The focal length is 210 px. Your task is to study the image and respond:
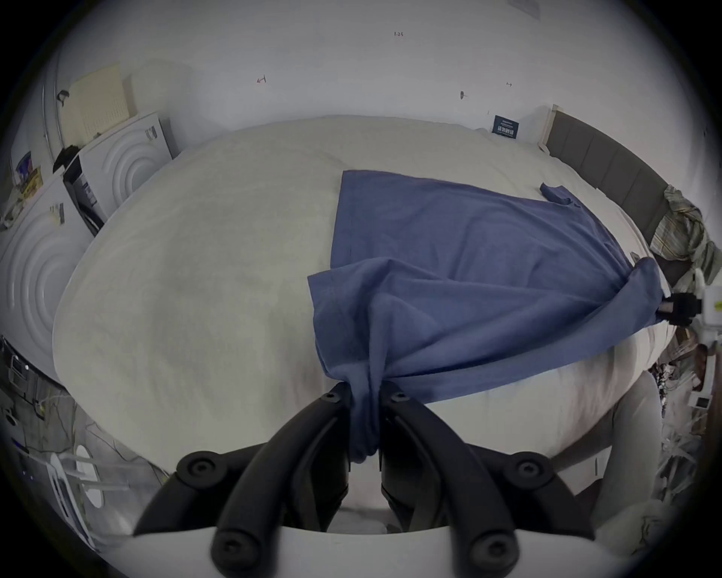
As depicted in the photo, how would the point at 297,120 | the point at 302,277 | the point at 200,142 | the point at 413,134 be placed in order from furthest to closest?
the point at 200,142 > the point at 297,120 > the point at 413,134 > the point at 302,277

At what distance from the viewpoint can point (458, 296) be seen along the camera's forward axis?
0.176 metres

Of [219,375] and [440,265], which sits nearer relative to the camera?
[219,375]

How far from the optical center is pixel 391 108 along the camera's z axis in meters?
0.800

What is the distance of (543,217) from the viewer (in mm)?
267

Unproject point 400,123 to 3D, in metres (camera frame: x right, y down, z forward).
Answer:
(0.147, -0.624, 0.644)

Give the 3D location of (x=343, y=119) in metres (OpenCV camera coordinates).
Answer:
(-0.073, -0.685, 0.686)

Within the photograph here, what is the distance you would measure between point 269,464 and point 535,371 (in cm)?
21.4

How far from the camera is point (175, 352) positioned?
0.152 meters

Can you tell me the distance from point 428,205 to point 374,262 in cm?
14.0

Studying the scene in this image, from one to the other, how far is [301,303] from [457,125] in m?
1.111

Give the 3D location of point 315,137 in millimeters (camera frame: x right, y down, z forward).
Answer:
(-125, -414, 482)

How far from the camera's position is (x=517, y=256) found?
0.708 ft

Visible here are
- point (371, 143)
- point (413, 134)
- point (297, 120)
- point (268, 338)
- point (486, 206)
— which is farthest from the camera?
point (297, 120)

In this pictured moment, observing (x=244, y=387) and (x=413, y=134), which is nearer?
(x=244, y=387)

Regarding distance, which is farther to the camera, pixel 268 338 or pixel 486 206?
pixel 486 206

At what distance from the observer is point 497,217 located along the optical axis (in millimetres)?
259

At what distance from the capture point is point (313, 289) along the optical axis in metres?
0.192

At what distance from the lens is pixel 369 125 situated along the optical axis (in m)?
0.591

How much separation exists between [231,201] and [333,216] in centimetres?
18.8

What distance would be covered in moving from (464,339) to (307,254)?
6.74 inches

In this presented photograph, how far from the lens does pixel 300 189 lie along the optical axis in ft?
0.986

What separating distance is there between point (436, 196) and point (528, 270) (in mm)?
162
